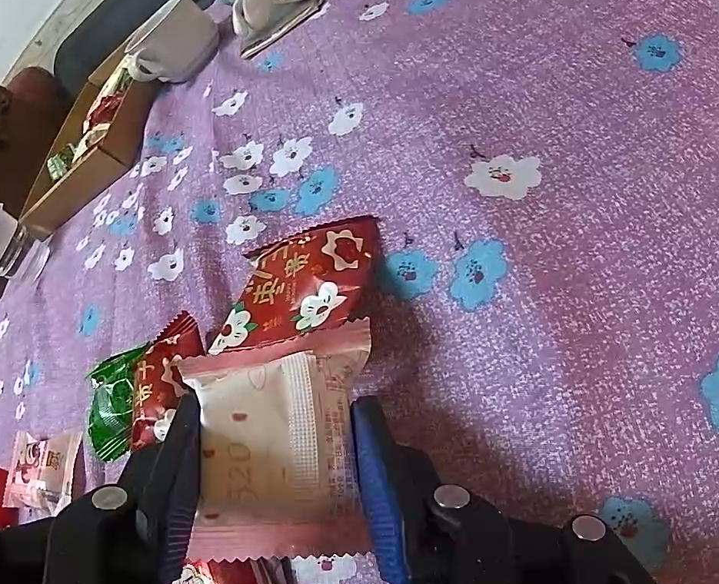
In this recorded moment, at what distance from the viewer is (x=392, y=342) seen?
0.15 m

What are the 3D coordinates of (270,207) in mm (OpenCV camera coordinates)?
(-42, -40, 222)

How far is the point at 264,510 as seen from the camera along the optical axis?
0.10 m

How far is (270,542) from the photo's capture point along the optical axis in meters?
0.10

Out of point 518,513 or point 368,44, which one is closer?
point 518,513

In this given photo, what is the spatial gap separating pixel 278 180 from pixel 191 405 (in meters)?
0.15

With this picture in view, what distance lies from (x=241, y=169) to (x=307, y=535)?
20.2 cm

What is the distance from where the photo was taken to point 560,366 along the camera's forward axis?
0.12 meters

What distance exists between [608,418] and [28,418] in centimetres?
34.7

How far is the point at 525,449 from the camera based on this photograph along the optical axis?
115 mm

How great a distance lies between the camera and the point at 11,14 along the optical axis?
1.21 metres

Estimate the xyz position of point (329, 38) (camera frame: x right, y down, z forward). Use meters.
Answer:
(-0.014, -0.165, 0.278)

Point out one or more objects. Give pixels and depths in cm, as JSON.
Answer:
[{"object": "pink-and-white snack packet", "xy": [286, 440], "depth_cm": 10.6}]

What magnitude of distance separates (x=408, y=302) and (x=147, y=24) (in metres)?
0.42

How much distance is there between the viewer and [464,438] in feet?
0.41

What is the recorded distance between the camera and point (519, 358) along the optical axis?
128 millimetres

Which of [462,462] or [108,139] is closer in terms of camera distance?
[462,462]

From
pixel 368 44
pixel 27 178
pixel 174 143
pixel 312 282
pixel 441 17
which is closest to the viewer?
pixel 312 282
